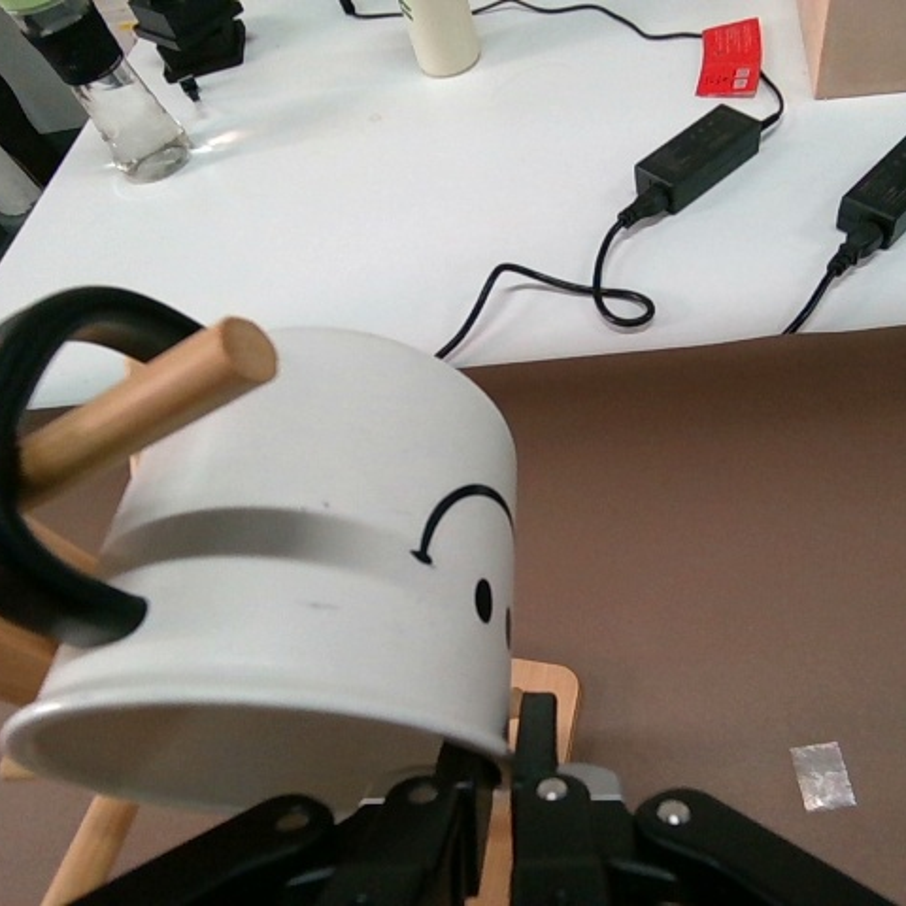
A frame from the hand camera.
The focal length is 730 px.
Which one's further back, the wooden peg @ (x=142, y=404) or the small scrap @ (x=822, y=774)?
small scrap
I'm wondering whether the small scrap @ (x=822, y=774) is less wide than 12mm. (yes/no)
no
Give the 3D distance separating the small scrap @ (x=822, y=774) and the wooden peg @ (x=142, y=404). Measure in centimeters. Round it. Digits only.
36
